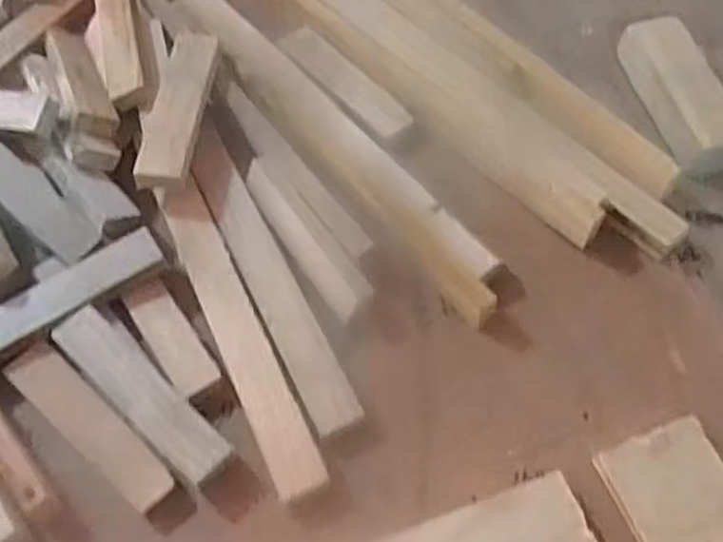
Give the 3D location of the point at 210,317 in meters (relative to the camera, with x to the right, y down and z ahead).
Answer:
(-0.116, 0.035, 0.586)

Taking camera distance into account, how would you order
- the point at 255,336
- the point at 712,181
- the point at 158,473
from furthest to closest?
the point at 712,181
the point at 255,336
the point at 158,473

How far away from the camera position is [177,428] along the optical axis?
1.742 feet

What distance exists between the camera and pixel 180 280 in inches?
23.72

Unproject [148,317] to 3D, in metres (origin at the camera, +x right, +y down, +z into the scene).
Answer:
(-0.163, 0.035, 0.583)

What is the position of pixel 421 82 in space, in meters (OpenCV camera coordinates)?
(0.055, -0.172, 0.693)

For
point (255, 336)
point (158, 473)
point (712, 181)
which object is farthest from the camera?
point (712, 181)

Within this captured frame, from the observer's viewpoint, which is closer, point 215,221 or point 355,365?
point 355,365

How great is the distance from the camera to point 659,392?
0.564 metres

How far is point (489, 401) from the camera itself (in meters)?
0.572

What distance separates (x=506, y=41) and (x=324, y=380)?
14.24 inches

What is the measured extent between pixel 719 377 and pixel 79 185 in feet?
1.710

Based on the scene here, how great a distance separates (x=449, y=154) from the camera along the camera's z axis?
67.3cm

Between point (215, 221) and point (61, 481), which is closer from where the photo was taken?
point (61, 481)

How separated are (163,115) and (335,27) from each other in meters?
0.195

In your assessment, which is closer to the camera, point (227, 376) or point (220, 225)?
point (227, 376)

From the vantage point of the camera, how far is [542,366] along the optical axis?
0.583m

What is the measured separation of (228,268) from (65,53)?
0.274 m

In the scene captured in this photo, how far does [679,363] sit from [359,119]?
0.341 m

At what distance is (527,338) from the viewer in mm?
595

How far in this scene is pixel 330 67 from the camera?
28.93 inches

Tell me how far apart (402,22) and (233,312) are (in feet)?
1.079

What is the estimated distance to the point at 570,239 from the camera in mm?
623
